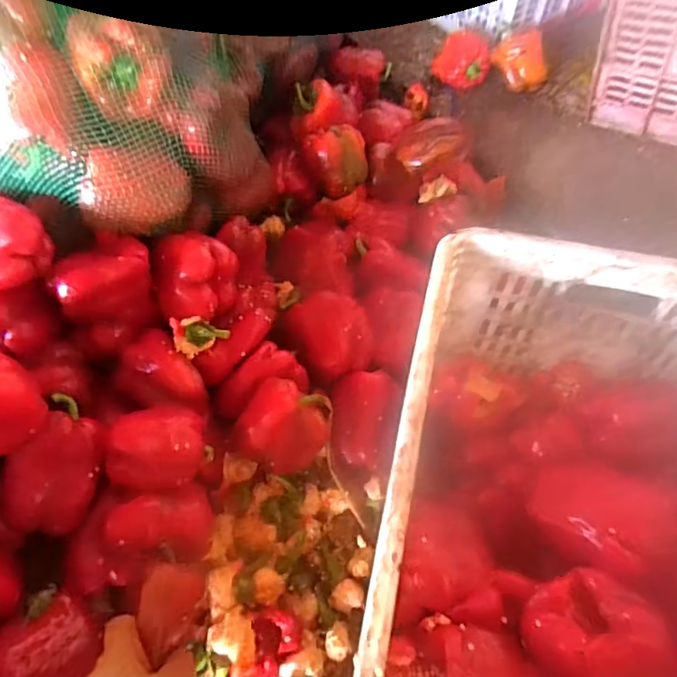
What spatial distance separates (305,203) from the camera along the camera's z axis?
2.872 feet

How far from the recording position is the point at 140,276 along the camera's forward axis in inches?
24.11

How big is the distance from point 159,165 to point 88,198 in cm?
8.3

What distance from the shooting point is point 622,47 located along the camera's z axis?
844 millimetres

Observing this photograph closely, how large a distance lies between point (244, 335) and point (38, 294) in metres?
0.224

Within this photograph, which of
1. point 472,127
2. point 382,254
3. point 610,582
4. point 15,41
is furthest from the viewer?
point 472,127

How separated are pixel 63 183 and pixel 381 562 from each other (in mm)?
480

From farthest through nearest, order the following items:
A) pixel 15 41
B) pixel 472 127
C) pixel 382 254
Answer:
pixel 472 127
pixel 382 254
pixel 15 41

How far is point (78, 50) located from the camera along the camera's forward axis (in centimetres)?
52.7

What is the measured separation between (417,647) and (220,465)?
0.919ft

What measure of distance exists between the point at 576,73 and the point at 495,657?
1.039 meters

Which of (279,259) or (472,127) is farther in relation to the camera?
(472,127)

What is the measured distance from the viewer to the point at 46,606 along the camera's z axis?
53.8 cm

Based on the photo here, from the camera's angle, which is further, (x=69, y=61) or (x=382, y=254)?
(x=382, y=254)

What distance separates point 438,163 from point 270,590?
2.031 feet

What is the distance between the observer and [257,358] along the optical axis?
65.1 cm

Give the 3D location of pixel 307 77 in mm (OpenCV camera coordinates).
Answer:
(-51, -425, 888)

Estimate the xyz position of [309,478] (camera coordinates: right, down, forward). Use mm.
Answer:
(-35, 169, 660)

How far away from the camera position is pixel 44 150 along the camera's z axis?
1.752ft

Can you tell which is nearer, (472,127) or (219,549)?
(219,549)

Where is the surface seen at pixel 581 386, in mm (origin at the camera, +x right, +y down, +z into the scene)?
(282, 55, 635)

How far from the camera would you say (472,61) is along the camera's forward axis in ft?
3.198

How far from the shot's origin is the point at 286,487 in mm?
649
